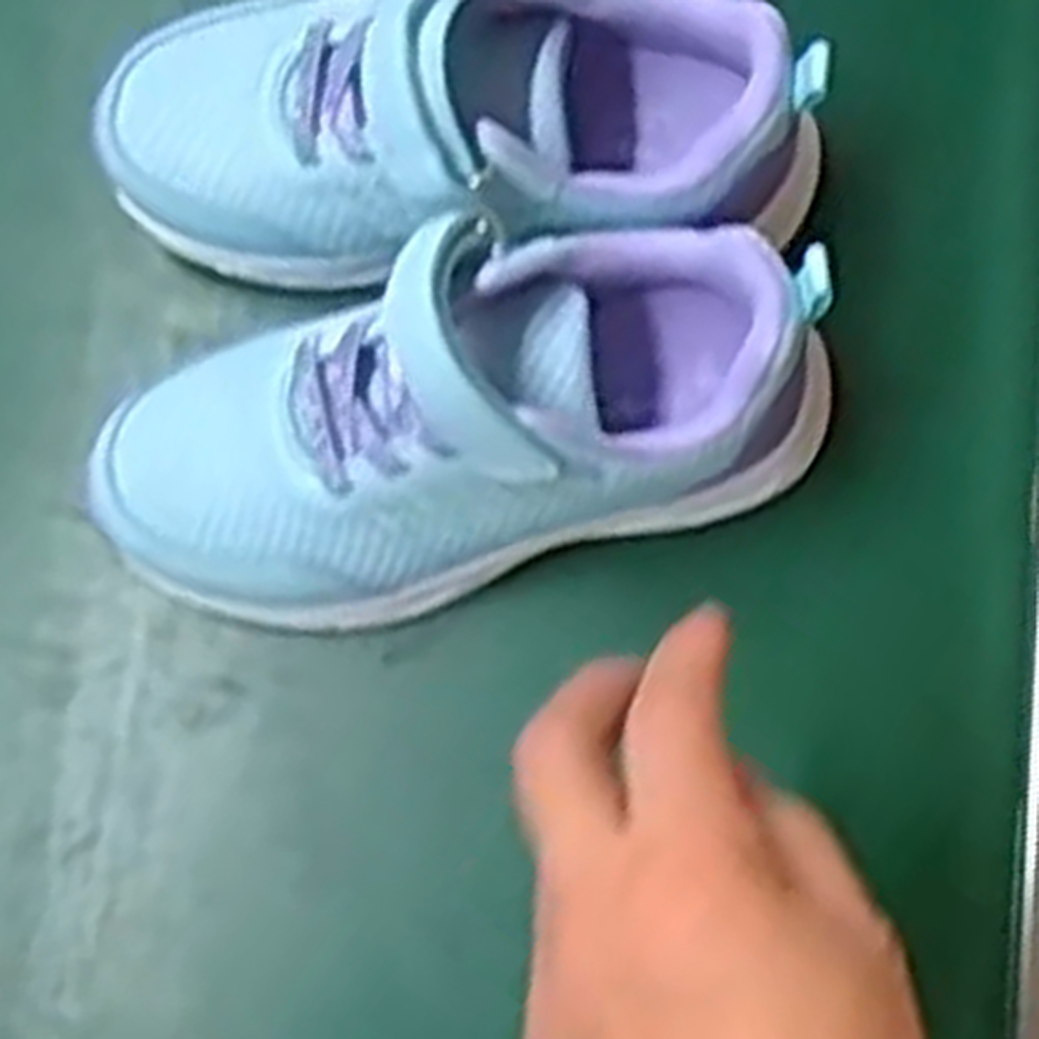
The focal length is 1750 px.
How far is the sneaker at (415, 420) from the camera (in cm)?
44.3
